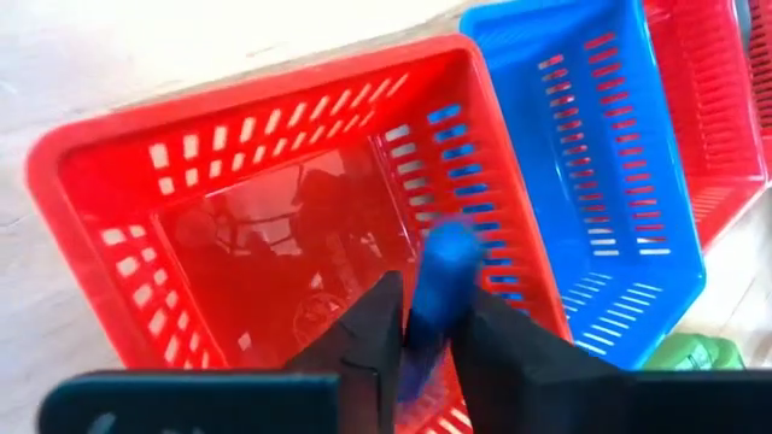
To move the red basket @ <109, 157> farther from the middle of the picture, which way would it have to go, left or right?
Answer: left
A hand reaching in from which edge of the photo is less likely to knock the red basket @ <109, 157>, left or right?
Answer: right
